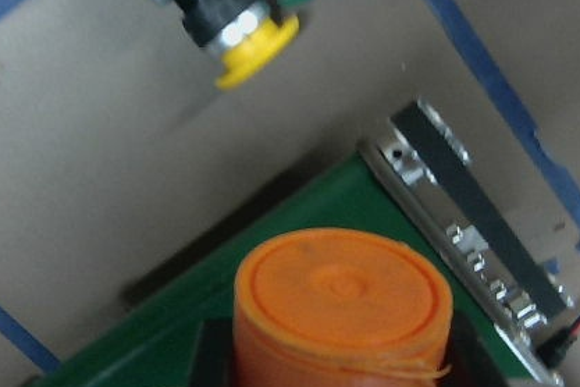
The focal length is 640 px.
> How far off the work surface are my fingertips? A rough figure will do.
12 cm
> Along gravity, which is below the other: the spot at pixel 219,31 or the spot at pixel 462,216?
the spot at pixel 219,31
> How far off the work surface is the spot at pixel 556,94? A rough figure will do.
0 cm
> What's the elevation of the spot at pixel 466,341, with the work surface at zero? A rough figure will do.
15 cm
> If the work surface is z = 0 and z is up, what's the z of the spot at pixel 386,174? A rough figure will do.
7 cm
